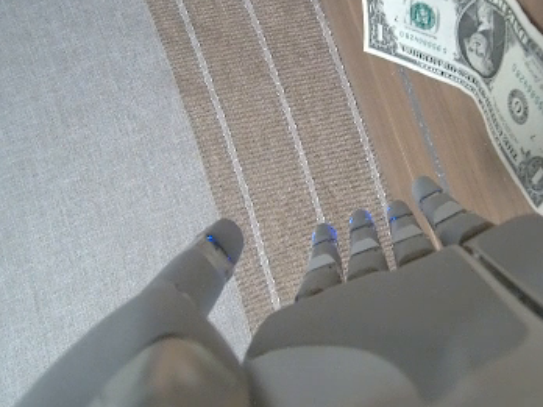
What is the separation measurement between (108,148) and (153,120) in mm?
86

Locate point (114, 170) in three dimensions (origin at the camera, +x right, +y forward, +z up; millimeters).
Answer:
(-249, 643, 52)

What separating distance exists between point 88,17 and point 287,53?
0.346m

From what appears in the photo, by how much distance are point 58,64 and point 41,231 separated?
0.847ft

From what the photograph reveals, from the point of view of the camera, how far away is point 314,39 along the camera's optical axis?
57.8 cm

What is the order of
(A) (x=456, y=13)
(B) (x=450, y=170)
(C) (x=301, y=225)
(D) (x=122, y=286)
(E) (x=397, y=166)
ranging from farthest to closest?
1. (D) (x=122, y=286)
2. (C) (x=301, y=225)
3. (E) (x=397, y=166)
4. (B) (x=450, y=170)
5. (A) (x=456, y=13)

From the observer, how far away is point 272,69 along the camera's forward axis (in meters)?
0.592

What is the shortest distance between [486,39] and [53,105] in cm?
69.4

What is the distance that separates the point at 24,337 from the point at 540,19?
0.780 m

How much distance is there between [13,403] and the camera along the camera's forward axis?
664mm

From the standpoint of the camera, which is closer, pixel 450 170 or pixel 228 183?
pixel 450 170

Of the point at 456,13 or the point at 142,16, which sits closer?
the point at 456,13

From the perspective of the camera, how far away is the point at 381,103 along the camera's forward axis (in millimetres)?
400

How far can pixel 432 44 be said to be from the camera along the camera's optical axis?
182 mm

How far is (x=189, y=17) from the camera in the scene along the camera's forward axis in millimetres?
623

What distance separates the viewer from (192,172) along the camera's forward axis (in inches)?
24.24

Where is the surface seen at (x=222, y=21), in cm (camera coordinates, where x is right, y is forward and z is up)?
(-7.8, 61.1, 28.6)

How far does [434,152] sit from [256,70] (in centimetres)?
39.5

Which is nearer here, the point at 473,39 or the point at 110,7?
the point at 473,39

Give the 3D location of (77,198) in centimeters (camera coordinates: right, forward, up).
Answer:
(-30.8, 65.4, 0.9)

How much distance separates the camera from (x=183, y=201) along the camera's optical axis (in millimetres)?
618

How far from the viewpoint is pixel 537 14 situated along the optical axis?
0.117 metres

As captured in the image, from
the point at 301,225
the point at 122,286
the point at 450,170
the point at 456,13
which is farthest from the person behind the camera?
the point at 122,286
